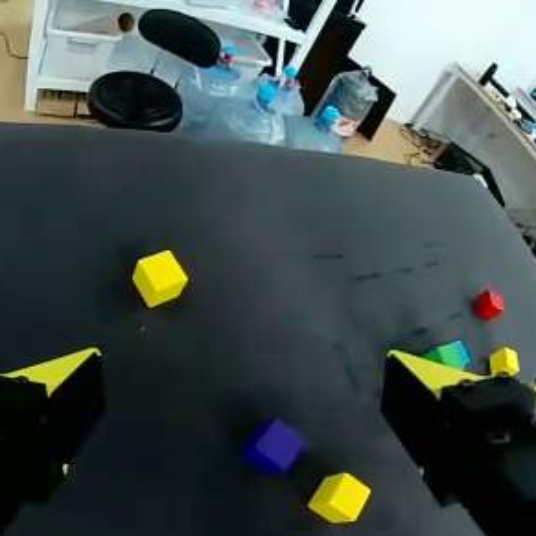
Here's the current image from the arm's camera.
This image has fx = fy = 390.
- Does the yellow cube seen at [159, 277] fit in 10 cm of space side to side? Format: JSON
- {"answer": true}
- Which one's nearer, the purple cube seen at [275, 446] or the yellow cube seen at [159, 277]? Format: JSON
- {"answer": "purple cube"}
